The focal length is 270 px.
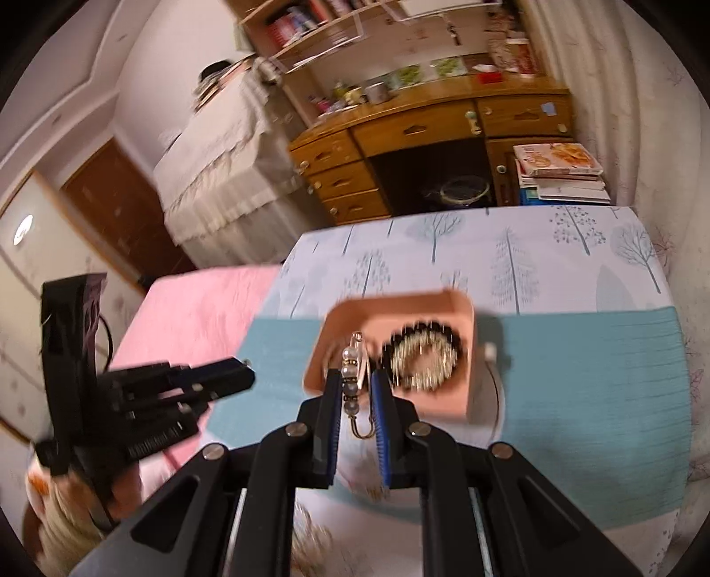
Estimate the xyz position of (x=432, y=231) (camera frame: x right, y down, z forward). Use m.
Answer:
(0.122, -0.119, 0.408)

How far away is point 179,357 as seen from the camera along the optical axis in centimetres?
81.0

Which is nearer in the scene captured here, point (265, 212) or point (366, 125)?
point (366, 125)

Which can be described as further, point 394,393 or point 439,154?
point 439,154

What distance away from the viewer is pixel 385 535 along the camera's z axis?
0.191 m

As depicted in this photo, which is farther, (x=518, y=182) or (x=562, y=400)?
(x=518, y=182)

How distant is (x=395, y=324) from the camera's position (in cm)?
33.7

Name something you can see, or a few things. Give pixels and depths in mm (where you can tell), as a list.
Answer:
- pearl safety-pin brooch (352, 370): 128 mm
- teal band (599, 377)
- dark bead bracelet (421, 355)

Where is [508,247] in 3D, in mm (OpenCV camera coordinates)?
(208, -80, 324)

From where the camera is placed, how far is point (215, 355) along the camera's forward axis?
27.81 inches

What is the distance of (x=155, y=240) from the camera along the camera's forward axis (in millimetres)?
2530

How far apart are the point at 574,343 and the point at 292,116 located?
1488mm

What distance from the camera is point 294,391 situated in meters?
0.347

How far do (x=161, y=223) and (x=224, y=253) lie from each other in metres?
1.676

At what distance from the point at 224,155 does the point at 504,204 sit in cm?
142.0

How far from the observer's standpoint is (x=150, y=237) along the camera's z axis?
97.00 inches

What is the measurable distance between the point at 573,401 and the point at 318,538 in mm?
295

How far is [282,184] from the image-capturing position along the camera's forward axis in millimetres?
1227
